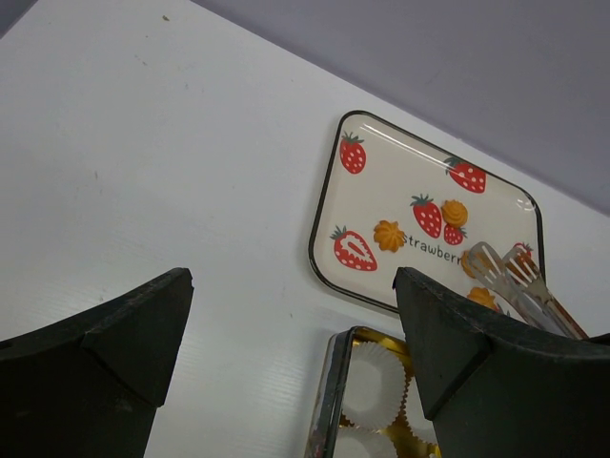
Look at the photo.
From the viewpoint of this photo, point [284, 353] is 14.8 inches away.
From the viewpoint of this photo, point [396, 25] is 18.3 inches away.
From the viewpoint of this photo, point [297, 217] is 17.2 inches away.
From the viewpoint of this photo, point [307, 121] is 19.4 inches away.
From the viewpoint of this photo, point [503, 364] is 2.7 inches away.
